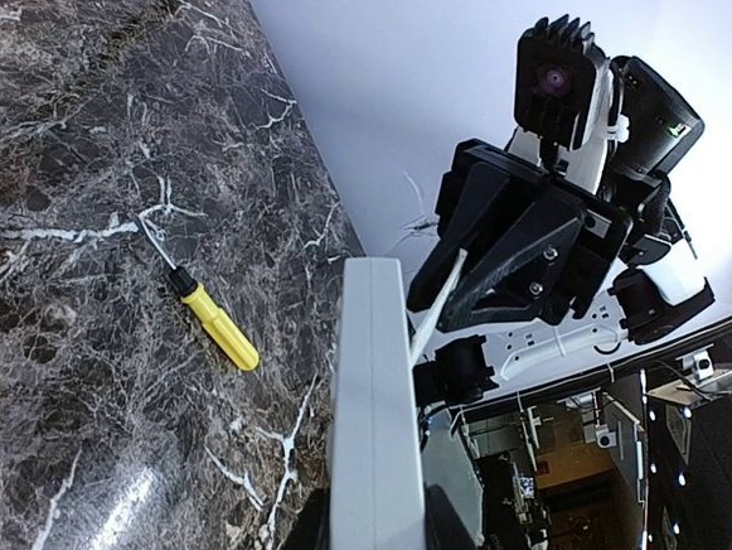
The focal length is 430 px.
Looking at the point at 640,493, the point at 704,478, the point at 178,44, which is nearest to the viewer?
the point at 178,44

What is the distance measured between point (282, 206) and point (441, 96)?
35.7 centimetres

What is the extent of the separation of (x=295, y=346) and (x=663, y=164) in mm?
352

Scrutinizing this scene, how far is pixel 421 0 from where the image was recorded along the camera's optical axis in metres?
0.611

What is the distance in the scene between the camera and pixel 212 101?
0.403 metres

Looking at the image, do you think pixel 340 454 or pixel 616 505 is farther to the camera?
pixel 616 505

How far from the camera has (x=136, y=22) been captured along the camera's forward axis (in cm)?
30.8

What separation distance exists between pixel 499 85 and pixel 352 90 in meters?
0.247

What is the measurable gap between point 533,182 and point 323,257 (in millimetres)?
384

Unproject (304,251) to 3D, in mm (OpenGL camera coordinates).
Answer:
(-72, 27, -501)

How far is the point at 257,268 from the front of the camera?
398 millimetres

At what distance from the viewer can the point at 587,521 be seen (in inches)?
145.62

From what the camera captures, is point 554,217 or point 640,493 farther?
point 640,493

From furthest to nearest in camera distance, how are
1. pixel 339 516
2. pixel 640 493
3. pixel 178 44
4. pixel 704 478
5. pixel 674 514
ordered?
pixel 674 514 > pixel 704 478 > pixel 640 493 > pixel 178 44 > pixel 339 516

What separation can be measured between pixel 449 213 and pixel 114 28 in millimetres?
314

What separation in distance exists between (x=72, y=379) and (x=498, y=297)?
221 millimetres

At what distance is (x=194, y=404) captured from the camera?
26.6 cm

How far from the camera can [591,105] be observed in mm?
147

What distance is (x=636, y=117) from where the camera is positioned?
20.3 cm

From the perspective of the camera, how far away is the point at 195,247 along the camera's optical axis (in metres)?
0.320

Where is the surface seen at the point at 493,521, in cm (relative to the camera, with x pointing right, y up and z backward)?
(101.4, -196.6, -297.0)

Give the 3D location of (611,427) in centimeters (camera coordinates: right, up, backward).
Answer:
(58.1, -35.9, -86.8)

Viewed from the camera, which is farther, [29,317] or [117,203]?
[117,203]
